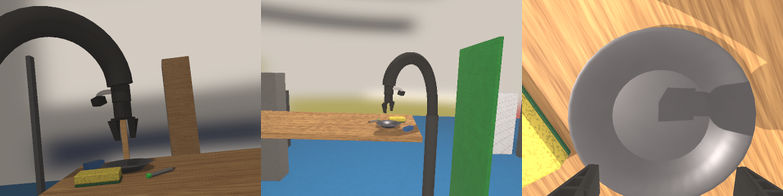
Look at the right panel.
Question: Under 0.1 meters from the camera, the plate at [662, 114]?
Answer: no

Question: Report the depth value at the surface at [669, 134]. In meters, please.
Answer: About 0.20 meters.

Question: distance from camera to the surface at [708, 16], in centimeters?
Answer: It's 18 centimeters away.

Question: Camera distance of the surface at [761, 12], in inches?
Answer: 7 inches, roughly.

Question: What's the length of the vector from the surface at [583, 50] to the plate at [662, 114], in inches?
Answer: roughly 3 inches

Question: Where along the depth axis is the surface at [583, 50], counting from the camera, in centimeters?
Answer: Maybe 19 centimeters.

